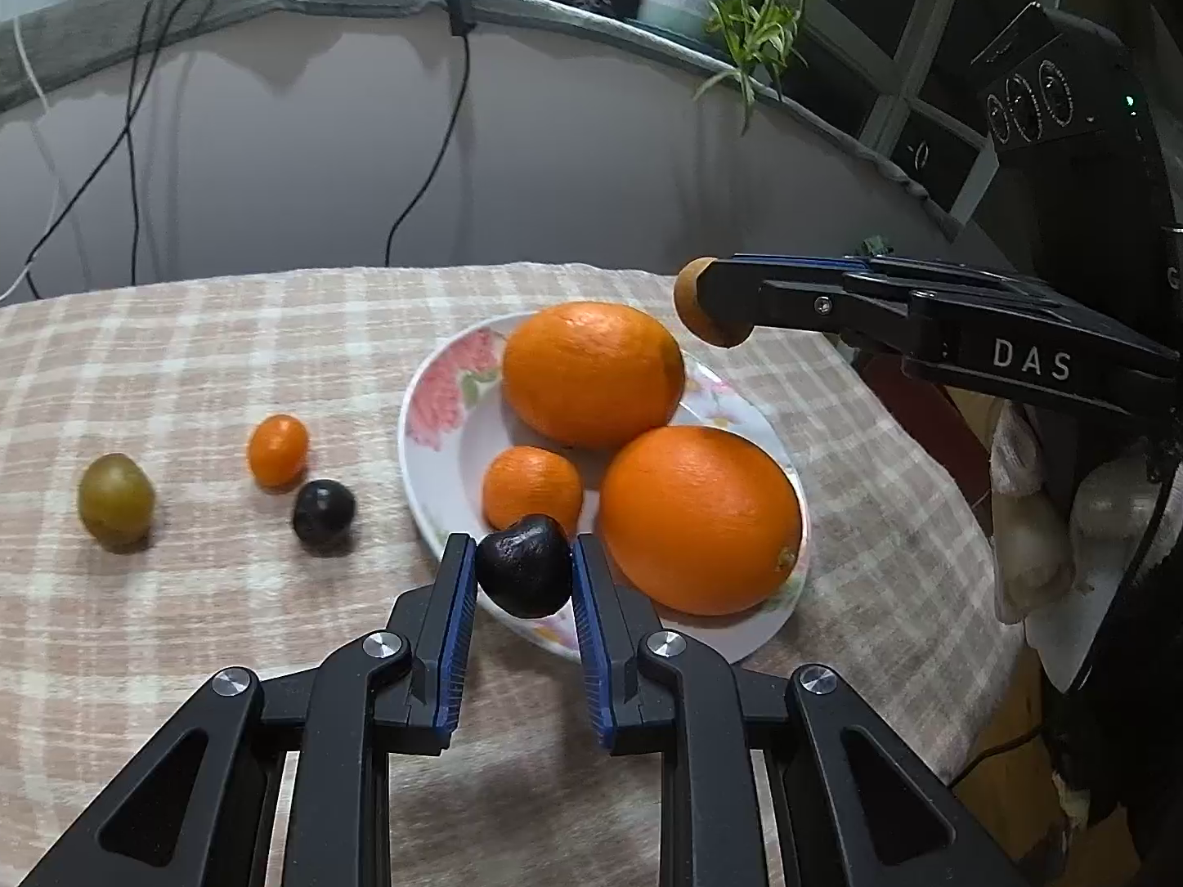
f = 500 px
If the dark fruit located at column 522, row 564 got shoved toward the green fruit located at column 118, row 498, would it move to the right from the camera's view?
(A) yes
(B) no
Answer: B
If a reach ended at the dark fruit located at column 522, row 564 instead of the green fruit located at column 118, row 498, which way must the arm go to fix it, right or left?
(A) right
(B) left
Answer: B
